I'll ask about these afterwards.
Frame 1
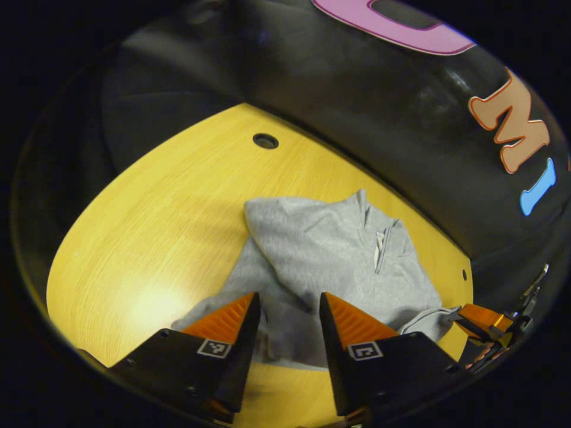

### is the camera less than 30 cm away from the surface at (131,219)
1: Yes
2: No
1

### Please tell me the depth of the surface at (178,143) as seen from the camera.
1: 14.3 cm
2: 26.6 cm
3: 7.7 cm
2

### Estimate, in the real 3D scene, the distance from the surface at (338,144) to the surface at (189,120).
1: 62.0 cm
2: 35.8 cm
2

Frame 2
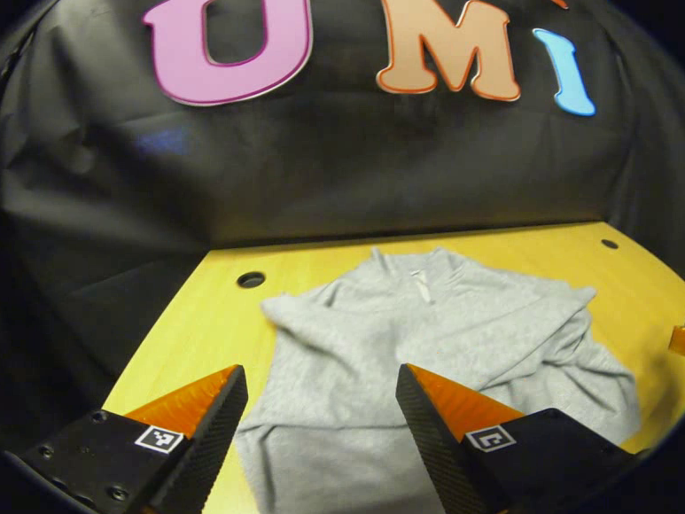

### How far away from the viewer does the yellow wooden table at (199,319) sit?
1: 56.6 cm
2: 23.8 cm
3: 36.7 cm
3

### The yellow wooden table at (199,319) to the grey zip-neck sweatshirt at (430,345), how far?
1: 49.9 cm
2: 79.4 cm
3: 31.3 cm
3

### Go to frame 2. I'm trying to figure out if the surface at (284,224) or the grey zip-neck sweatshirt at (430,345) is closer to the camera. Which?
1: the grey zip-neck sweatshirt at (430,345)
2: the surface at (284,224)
1

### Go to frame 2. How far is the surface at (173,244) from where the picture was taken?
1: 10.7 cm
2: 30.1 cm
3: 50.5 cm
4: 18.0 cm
3

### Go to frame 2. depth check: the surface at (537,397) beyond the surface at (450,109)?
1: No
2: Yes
1

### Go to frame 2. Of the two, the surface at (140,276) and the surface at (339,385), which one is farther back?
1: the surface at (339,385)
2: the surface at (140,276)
2

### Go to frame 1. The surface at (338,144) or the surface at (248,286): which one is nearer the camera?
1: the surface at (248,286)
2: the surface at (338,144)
1

